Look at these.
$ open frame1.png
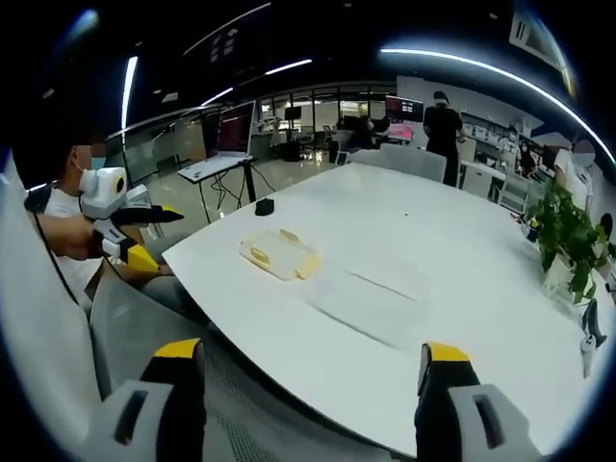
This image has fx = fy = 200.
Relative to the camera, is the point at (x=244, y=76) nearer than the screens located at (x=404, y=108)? No
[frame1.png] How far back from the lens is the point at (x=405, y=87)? 3.12 metres
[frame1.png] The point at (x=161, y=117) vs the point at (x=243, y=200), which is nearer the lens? The point at (x=243, y=200)
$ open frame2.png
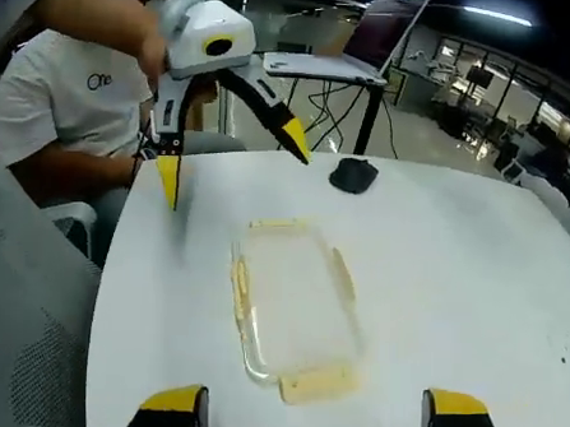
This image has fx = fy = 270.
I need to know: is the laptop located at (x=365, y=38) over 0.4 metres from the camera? Yes
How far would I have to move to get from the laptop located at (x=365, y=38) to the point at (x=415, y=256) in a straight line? 0.61 metres
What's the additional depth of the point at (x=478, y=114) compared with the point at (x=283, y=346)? 3.30 metres
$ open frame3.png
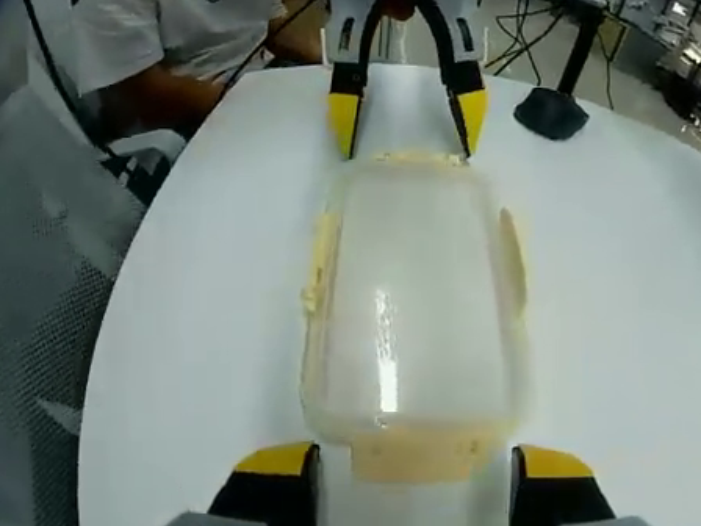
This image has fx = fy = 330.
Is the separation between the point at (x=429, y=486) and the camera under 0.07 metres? No
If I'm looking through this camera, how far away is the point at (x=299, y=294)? 0.18 metres
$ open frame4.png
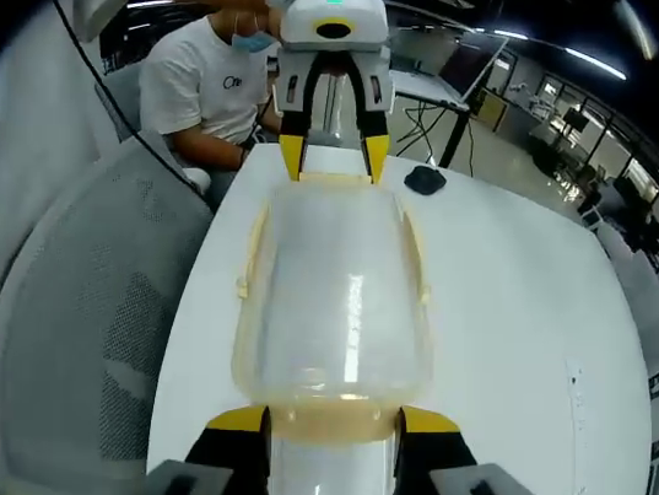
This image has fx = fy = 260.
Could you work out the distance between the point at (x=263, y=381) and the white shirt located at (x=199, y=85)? 0.74 metres
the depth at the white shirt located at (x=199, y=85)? 0.54 metres
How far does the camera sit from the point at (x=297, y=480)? 0.16 metres
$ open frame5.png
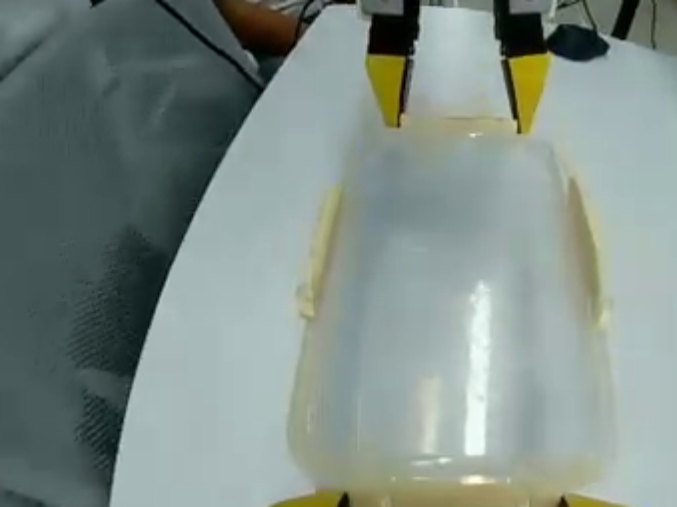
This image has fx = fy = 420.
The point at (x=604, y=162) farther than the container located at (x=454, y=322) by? 0.13 metres
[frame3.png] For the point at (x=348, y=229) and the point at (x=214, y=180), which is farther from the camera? The point at (x=214, y=180)
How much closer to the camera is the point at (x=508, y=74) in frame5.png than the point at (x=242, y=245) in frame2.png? 0.11 metres
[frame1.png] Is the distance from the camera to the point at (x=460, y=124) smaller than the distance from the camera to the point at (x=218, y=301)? No
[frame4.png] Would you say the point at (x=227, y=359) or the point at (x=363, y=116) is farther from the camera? The point at (x=227, y=359)
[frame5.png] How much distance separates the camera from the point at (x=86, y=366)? 0.24 metres
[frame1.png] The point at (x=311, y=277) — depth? 0.39 metres
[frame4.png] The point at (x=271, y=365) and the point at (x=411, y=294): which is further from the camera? The point at (x=411, y=294)
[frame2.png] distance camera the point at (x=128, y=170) 0.58 metres
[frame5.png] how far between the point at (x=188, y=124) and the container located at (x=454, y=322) 0.31 metres
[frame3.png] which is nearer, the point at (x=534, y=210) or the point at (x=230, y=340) The point at (x=230, y=340)
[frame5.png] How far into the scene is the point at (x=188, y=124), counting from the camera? 0.36 metres
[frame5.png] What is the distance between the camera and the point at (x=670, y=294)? 0.23 metres
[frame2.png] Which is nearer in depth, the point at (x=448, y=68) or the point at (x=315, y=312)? The point at (x=315, y=312)
